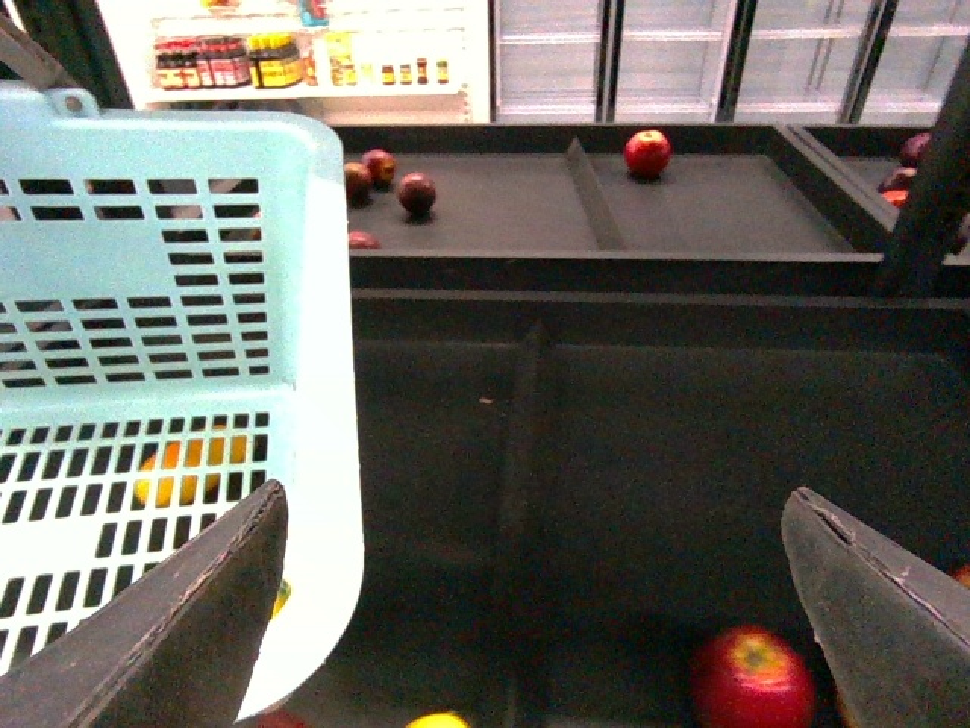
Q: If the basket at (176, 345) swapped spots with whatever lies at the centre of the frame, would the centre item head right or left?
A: left
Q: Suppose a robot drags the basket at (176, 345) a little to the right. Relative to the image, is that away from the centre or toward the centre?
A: toward the centre
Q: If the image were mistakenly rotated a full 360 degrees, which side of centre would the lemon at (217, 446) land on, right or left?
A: left
